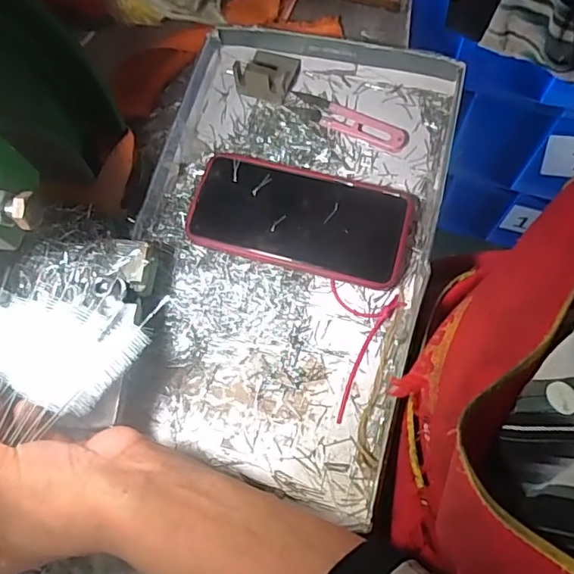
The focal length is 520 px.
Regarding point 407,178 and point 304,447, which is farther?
point 407,178

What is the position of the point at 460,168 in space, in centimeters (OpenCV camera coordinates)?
(28.5, -19.4, 85.8)

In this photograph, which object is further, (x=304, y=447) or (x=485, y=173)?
(x=485, y=173)

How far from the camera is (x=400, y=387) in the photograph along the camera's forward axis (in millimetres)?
318

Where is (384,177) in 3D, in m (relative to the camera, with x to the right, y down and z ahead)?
(0.077, -0.087, 0.415)

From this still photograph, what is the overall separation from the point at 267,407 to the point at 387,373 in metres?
0.09

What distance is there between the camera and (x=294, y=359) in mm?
374

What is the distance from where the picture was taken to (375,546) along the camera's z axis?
30.2 cm

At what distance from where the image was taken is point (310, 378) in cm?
36.9

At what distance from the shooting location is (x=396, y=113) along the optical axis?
0.43 m

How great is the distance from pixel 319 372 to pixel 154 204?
0.18 m

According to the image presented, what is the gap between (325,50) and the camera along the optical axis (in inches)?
16.99

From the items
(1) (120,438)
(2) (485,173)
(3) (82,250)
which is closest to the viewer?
(1) (120,438)

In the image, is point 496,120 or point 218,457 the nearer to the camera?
point 218,457

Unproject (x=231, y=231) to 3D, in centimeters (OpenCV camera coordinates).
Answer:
(-4.1, -4.1, 39.1)

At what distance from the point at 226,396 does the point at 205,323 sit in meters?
0.06

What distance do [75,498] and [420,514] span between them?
0.19m

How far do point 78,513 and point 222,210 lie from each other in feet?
0.75

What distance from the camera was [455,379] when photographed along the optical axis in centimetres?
28.5

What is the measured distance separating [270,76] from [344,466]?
0.30 meters

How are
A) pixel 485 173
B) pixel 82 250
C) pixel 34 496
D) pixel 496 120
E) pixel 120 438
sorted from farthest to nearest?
pixel 485 173
pixel 496 120
pixel 82 250
pixel 120 438
pixel 34 496

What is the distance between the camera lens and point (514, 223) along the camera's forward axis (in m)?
1.01

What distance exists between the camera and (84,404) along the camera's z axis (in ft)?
0.91
